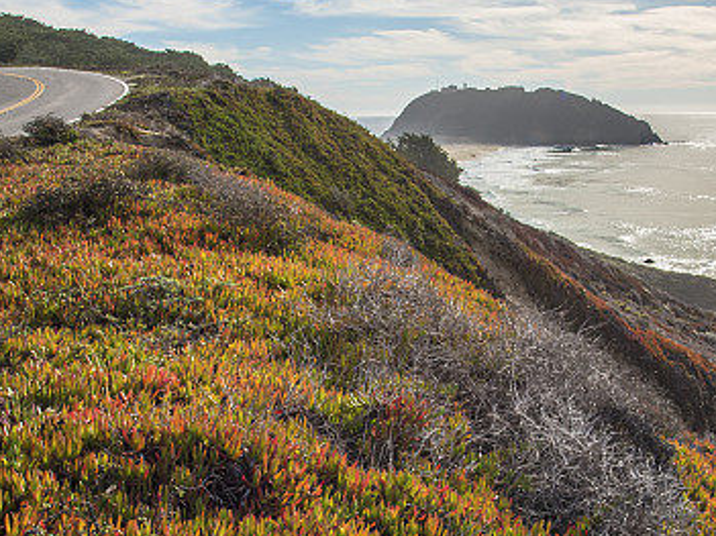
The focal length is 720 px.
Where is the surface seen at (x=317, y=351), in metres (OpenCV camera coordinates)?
(-0.38, 0.86, 7.19)

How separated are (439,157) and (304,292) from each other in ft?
223

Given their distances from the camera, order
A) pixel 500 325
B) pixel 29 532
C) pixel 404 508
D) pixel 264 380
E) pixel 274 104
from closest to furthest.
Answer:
pixel 29 532
pixel 404 508
pixel 264 380
pixel 500 325
pixel 274 104

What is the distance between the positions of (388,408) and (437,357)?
1.58 meters

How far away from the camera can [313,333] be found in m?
7.55

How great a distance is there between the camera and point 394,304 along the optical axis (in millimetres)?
8260

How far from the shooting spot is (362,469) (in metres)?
5.20

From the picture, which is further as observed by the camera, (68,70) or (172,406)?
(68,70)

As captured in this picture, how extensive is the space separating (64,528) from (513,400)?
4.27m

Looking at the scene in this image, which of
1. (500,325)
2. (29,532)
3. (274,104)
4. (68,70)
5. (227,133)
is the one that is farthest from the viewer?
(68,70)

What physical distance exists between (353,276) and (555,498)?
4.49m

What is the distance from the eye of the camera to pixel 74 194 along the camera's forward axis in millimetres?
10955

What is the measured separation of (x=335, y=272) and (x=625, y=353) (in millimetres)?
13940

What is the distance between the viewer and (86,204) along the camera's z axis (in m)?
11.0

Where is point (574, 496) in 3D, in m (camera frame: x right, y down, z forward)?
(1.80, 1.89, 5.59)

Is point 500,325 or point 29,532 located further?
point 500,325

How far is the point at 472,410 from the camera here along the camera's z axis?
22.1ft

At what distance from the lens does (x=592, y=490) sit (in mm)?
5557

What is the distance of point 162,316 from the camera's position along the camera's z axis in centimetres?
753

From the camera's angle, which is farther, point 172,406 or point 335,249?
point 335,249

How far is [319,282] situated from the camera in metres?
9.02

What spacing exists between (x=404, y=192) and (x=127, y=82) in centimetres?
1567

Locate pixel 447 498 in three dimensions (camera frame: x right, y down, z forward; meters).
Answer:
(0.66, 1.68, 5.00)
